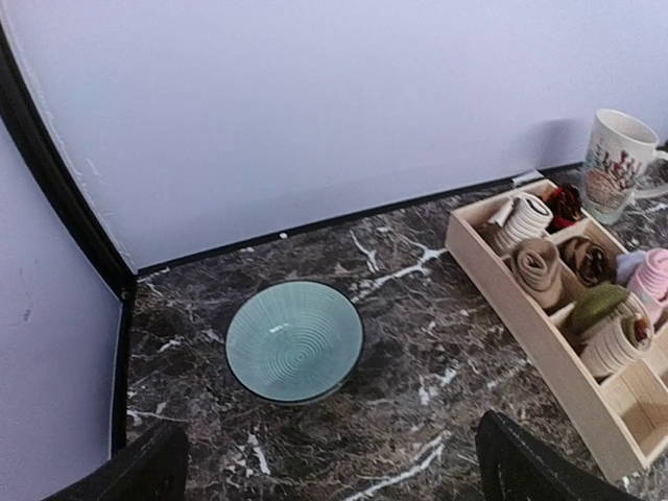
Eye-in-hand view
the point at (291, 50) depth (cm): 32.4
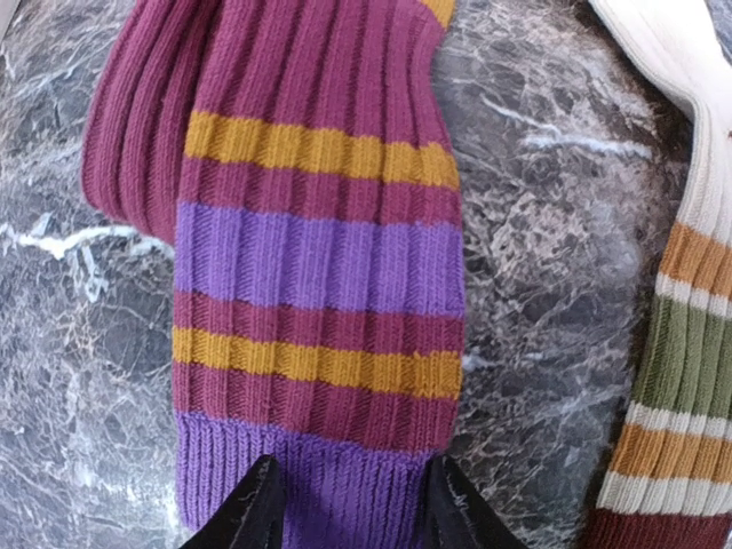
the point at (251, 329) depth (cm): 9.0
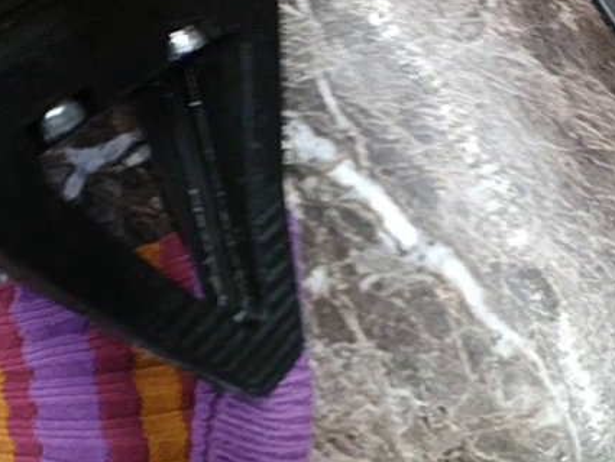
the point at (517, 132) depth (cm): 10.7
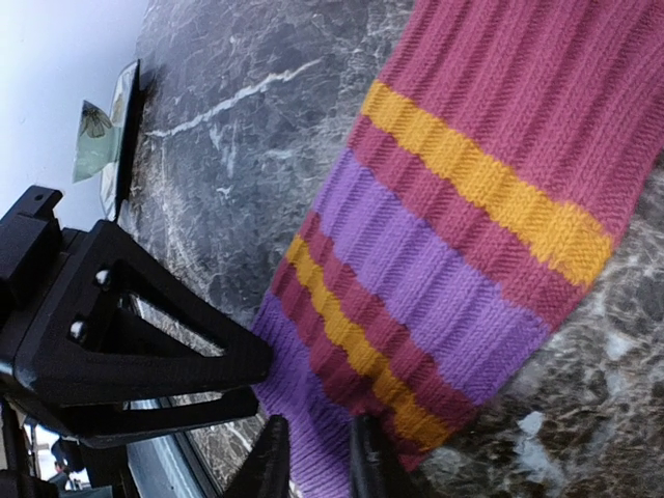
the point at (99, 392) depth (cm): 8.3
